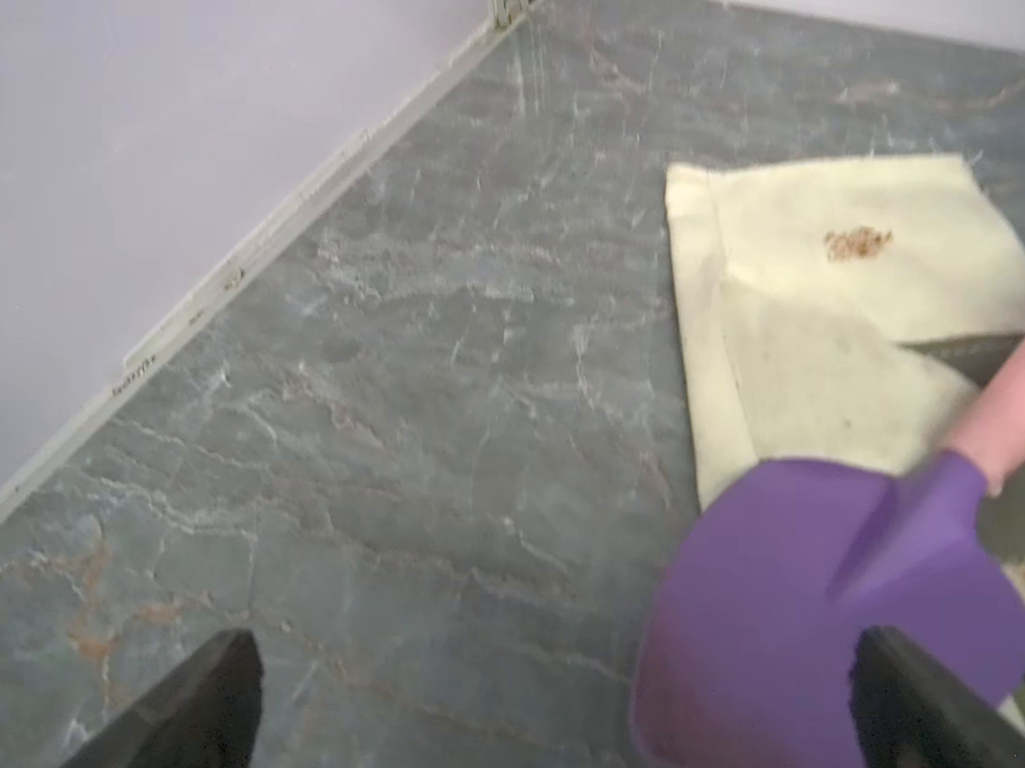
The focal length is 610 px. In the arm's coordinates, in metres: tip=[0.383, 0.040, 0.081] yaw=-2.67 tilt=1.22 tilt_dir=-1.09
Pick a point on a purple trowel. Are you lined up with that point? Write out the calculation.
Purple trowel: at (794, 610)
Going straight down, the gripper lands at: (551, 755)
Gap right in the image ≈ 0.058 m
Gap up in the image ≈ 0.024 m
Image right, in the arm's axes = (cos(yaw), sin(yaw)) = (cos(-2.67), sin(-2.67)) = (-0.891, -0.454)
Image up, in the arm's axes = (-sin(yaw), cos(yaw)) = (0.454, -0.891)
Move = gap right * image right + gap up * image up = 0.058 * (-0.891, -0.454) + 0.024 * (0.454, -0.891) = (-0.041, -0.048) m
New position = tip + move = (0.383, 0.040) + (-0.041, -0.048) = (0.342, -0.008) m
Distance to move = sqrt((-0.041)^2 + (-0.048)^2) = 0.063 m
Lined up (within 0.02 m)? 0.063 >= 0.02, so no
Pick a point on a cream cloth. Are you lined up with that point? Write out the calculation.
Cream cloth: at (823, 310)
Going straight down, the gripper lands at: (551, 755)
Gap right in the image ≈ 0.097 m
Gap up in the image ≈ 0.122 m
Image right, in the arm's axes = (cos(yaw), sin(yaw)) = (cos(-2.67), sin(-2.67)) = (-0.891, -0.454)
Image up, in the arm's axes = (-sin(yaw), cos(yaw)) = (0.454, -0.891)
Move = gap right * image right + gap up * image up = 0.097 * (-0.891, -0.454) + 0.122 * (0.454, -0.891) = (-0.031, -0.153) m
New position = tip + move = (0.383, 0.040) + (-0.031, -0.153) = (0.352, -0.113) m
Distance to move = sqrt((-0.031)^2 + (-0.153)^2) = 0.156 m
Lined up (within 0.02 m)? 0.156 >= 0.02, so no
